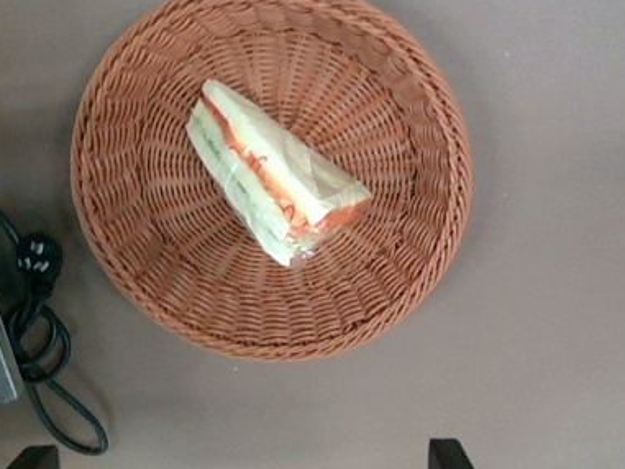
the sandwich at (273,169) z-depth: 16.9 inches
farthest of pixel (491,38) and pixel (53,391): pixel (53,391)
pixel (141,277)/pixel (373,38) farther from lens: pixel (141,277)
